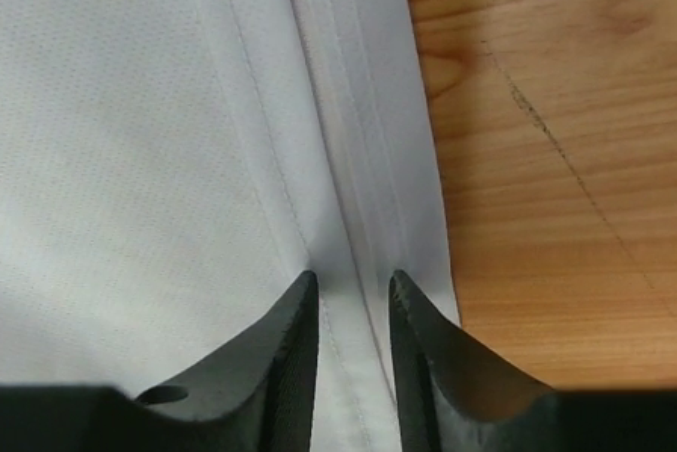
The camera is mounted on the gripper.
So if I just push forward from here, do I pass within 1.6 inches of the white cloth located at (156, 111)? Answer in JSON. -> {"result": false}
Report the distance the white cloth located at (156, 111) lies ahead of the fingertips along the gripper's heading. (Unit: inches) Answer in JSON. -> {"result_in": 0.6}
